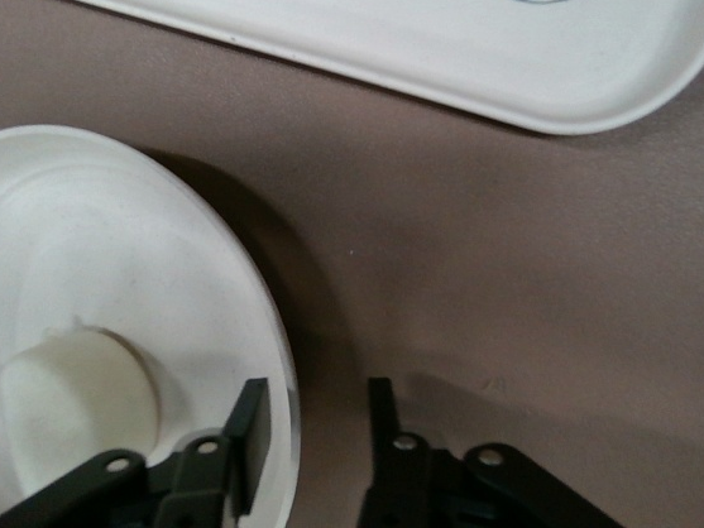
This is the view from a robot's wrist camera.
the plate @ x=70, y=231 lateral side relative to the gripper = left
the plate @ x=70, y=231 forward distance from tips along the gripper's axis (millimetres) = 41
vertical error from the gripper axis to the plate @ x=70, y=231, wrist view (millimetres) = up by 53
